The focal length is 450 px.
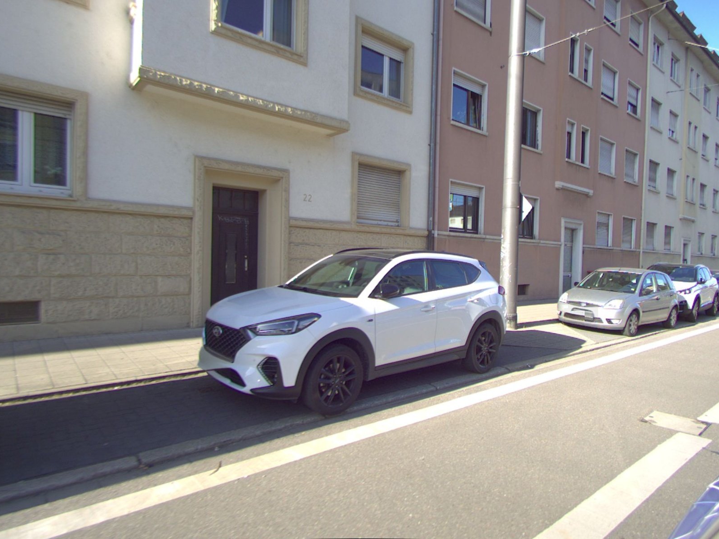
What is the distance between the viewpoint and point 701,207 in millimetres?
27989

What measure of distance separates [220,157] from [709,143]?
3381 centimetres

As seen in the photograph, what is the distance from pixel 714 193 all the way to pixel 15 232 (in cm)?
3744

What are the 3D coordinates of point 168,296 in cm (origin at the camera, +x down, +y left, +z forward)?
(46, 340, 801)

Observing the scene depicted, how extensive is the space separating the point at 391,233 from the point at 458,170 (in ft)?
10.5

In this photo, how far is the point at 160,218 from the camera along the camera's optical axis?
7.83 m

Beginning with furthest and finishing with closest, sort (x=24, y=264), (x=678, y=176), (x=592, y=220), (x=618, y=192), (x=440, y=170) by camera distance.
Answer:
(x=678, y=176) → (x=618, y=192) → (x=592, y=220) → (x=440, y=170) → (x=24, y=264)

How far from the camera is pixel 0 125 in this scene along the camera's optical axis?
22.8ft

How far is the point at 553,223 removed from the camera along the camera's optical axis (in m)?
16.4

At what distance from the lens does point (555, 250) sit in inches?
653

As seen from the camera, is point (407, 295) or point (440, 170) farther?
point (440, 170)

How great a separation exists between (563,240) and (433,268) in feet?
43.0

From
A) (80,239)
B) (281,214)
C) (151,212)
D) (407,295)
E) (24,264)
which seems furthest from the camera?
(281,214)

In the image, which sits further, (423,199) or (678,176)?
(678,176)

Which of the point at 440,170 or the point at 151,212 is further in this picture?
the point at 440,170

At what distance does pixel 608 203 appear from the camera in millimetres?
19363

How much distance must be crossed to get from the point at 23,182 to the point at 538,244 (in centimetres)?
1460

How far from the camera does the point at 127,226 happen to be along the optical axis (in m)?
7.52

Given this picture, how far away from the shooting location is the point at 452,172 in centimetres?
1273

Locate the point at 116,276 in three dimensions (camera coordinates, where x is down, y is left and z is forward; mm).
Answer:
(105, 4024, 7462)

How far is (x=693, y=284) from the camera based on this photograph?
497 inches

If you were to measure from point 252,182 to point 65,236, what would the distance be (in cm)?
337

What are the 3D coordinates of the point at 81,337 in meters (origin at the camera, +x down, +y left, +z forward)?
(1.01, 4.31, 7.00)
